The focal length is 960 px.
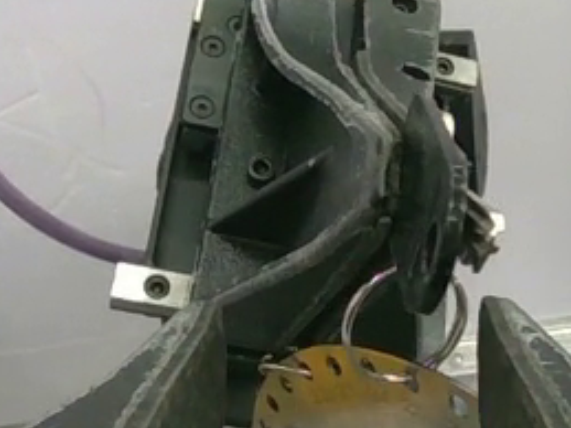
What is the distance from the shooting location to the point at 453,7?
659mm

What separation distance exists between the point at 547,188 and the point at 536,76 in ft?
0.297

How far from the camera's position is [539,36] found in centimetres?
66.5

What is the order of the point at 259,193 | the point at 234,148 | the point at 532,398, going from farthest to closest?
the point at 234,148
the point at 259,193
the point at 532,398

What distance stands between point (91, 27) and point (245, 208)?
1.630ft

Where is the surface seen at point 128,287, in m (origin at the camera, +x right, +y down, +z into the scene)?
(-0.035, 0.017, 0.223)

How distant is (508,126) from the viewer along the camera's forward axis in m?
0.694

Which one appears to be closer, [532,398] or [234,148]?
[532,398]

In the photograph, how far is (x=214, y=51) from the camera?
0.240 m

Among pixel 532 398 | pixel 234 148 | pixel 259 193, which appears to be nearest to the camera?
pixel 532 398

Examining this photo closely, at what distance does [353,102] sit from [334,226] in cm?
2.5

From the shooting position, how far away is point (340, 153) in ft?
0.558

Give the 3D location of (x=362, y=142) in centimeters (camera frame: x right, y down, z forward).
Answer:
(1.3, -1.2, 15.5)

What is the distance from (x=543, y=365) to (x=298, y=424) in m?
0.073

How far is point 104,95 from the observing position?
69.3cm

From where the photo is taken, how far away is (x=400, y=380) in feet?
0.560

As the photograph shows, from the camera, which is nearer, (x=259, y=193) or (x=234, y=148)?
(x=259, y=193)

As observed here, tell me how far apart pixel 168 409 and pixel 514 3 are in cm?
60.3

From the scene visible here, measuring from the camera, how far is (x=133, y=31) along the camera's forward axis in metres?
0.672

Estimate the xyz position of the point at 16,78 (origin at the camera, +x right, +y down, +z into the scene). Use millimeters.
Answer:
(-188, -96, 689)

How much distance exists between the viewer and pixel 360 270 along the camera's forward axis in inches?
6.60
